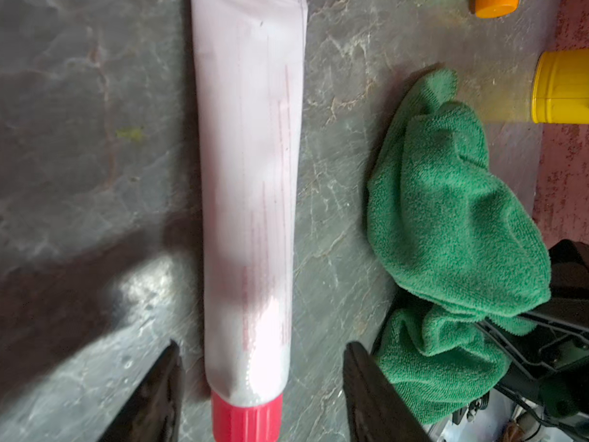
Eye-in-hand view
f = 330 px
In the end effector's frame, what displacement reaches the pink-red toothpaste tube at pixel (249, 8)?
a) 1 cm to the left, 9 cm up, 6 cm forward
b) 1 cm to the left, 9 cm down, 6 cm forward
a

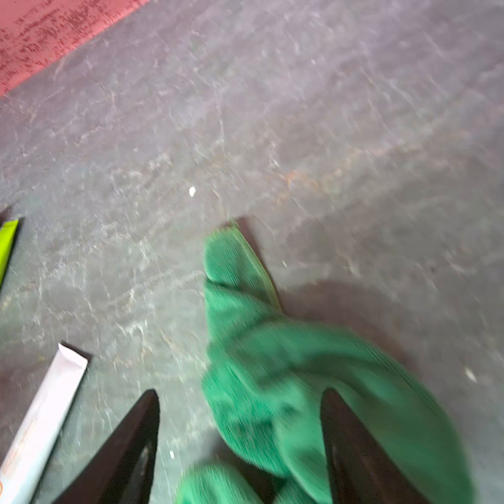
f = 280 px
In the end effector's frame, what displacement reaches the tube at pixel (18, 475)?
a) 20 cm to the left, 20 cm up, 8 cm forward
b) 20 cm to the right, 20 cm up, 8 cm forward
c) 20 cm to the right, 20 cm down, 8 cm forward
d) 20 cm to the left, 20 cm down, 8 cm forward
d

